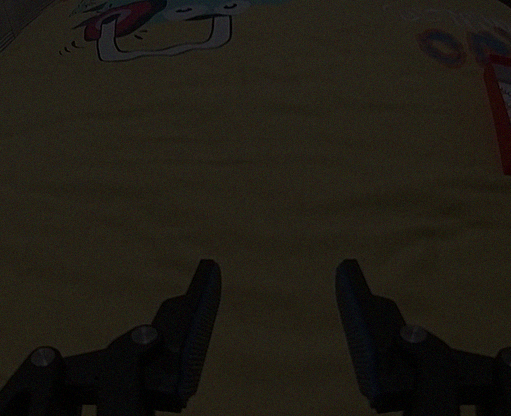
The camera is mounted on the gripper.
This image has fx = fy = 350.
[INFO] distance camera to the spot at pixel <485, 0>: 25 inches
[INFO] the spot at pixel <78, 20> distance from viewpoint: 26 inches
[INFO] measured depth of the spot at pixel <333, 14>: 21 inches
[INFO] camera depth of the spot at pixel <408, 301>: 9 inches
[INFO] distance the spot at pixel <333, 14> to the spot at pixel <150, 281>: 20 inches
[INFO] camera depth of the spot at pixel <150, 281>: 10 inches
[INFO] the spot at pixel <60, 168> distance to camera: 14 inches
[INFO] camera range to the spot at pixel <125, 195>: 12 inches
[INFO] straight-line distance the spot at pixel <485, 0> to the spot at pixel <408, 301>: 33 inches
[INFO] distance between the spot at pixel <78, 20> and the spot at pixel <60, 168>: 22 inches
